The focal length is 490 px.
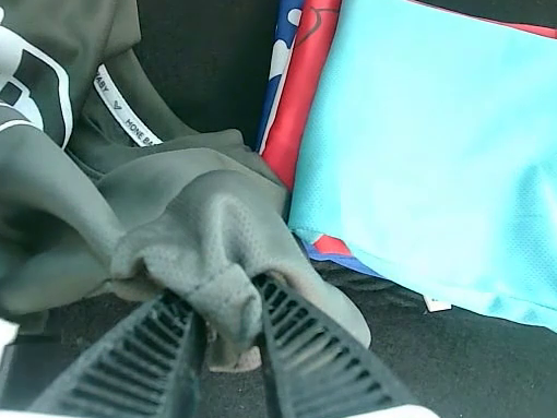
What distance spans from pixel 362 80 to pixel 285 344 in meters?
0.166

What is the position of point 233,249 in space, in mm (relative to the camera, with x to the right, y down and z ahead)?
(-11, 10, 123)

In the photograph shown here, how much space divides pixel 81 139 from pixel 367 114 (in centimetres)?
15.2

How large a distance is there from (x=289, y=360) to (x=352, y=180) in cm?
13.9

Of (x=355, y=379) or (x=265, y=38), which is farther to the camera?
(x=265, y=38)

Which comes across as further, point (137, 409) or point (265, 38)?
point (265, 38)

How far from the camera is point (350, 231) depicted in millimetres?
219

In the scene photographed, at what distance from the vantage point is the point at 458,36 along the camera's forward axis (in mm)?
252

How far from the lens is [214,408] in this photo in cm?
27.3

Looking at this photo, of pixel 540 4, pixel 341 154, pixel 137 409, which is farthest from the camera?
pixel 540 4

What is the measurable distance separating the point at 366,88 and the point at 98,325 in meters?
0.177

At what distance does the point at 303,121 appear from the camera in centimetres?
23.8

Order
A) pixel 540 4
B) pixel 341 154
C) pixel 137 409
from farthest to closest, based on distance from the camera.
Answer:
pixel 540 4 > pixel 341 154 > pixel 137 409

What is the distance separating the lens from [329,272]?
0.962ft

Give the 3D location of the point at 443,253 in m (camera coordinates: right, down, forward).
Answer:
(0.078, 0.021, 0.233)

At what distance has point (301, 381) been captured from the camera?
91 mm

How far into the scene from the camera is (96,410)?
0.272 ft

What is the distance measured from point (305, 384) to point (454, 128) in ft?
0.615

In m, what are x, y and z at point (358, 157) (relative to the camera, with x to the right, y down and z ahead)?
(0.037, -0.024, 0.227)

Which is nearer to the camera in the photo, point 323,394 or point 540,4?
point 323,394

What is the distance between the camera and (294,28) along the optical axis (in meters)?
0.280

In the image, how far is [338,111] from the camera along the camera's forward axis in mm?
231
